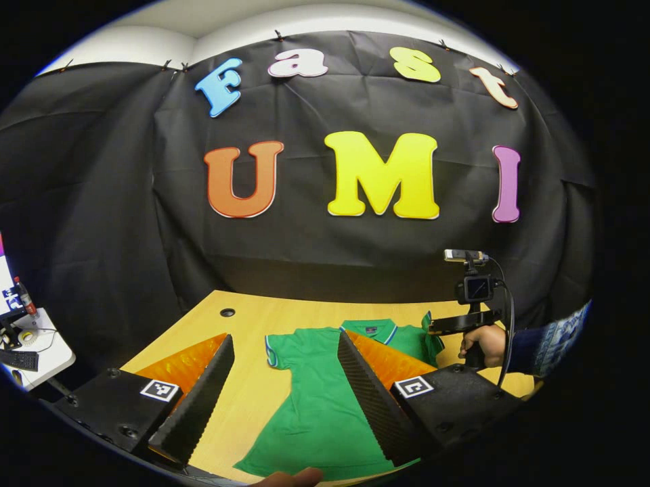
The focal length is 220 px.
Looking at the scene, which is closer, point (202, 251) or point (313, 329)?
point (313, 329)

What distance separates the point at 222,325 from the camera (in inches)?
21.61

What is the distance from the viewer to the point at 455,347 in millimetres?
441

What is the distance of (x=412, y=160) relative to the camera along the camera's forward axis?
55.0 centimetres

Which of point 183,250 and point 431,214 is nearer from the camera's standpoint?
point 431,214

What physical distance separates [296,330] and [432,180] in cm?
61.6

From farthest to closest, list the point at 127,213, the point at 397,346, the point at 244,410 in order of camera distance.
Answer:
the point at 127,213 → the point at 397,346 → the point at 244,410

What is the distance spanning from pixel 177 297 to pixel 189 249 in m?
0.286

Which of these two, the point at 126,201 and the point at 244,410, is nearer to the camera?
the point at 244,410

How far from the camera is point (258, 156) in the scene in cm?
62.9

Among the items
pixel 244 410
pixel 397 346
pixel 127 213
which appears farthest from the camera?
pixel 127 213

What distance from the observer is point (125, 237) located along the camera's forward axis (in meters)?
0.555

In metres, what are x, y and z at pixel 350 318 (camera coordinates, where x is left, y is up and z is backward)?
(-0.084, -0.259, -0.624)

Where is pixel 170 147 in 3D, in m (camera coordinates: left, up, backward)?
(0.582, 0.446, -0.608)

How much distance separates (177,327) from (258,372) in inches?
12.72

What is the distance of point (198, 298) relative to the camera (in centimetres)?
78.9

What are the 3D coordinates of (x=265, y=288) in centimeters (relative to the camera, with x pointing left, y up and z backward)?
(21.2, -18.4, -73.7)

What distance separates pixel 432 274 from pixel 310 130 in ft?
2.093

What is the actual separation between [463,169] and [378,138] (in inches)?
11.03

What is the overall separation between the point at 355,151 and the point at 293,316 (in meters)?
0.592

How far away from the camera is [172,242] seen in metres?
0.717

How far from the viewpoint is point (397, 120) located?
527 mm

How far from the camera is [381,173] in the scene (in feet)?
1.895
